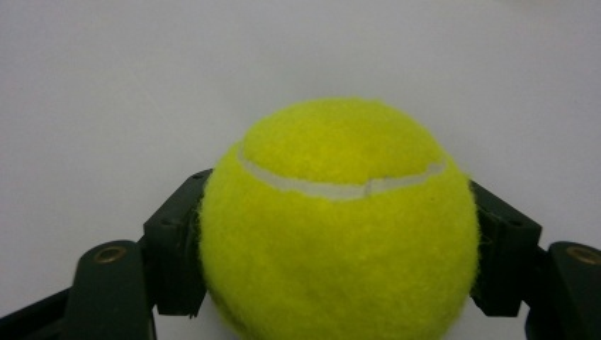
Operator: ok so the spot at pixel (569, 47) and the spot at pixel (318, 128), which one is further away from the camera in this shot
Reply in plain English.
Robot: Of the spot at pixel (569, 47) and the spot at pixel (318, 128), the more distant from the viewpoint is the spot at pixel (569, 47).
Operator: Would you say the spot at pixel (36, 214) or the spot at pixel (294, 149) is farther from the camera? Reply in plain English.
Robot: Of the spot at pixel (36, 214) and the spot at pixel (294, 149), the more distant from the viewpoint is the spot at pixel (36, 214).
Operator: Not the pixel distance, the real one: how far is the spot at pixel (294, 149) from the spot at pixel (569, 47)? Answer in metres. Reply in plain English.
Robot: The distance separating the spot at pixel (294, 149) and the spot at pixel (569, 47) is roughly 0.157 m.
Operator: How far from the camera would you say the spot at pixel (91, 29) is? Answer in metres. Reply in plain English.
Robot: In camera coordinates, the spot at pixel (91, 29) has a depth of 0.142 m.
